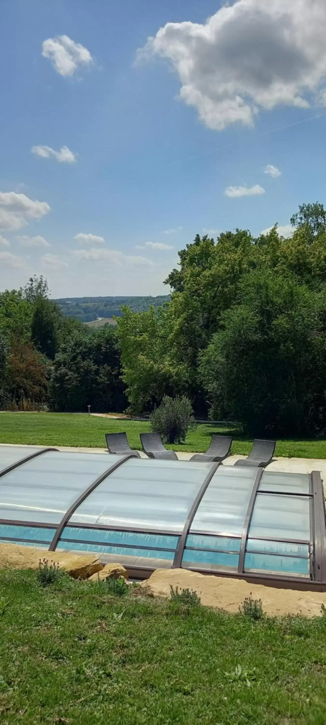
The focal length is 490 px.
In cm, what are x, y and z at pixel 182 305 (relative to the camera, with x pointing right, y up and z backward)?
(125, 355, -3089)

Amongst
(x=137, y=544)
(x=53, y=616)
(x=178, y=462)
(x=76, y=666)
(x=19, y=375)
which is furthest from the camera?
(x=19, y=375)

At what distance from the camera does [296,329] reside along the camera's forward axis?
65.0 ft

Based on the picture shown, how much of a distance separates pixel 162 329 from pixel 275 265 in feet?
35.2

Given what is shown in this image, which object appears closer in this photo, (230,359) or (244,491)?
(244,491)

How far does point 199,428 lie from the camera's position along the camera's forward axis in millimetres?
24688

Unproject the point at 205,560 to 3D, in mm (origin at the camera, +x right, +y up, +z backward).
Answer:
(537, -2475, -6168)

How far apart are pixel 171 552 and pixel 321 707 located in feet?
11.2

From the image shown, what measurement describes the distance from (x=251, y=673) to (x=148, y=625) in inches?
40.5

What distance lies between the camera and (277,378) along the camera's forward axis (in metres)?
20.5

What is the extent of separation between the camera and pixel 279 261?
2772 centimetres

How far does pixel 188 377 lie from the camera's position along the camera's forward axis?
30.2 meters

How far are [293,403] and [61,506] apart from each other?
14424 millimetres

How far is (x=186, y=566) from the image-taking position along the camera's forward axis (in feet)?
20.1

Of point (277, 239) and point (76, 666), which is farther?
point (277, 239)

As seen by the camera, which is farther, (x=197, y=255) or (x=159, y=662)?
(x=197, y=255)

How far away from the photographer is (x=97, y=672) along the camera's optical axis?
3.46 m

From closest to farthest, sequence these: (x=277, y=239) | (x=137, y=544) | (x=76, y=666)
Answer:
(x=76, y=666) → (x=137, y=544) → (x=277, y=239)

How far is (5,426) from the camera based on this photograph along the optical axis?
21.9 m

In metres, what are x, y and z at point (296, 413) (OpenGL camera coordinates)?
(5.50, -2.08, -20.23)

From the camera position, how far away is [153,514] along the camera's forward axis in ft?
22.6

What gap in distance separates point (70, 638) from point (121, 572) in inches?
76.2

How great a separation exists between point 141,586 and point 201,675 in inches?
79.6
